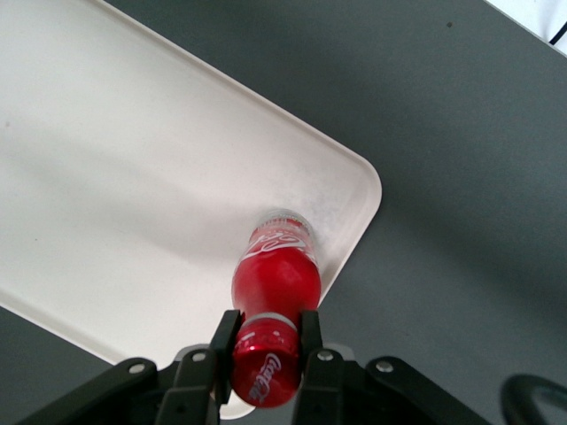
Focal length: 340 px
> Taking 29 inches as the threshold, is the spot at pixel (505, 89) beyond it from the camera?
no
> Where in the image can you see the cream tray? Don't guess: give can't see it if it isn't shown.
(133, 177)
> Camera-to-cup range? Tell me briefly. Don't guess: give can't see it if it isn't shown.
can't see it
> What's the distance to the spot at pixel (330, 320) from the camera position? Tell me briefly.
That's 12.4 inches.
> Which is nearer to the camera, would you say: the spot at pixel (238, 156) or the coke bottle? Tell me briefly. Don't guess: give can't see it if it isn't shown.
The coke bottle.
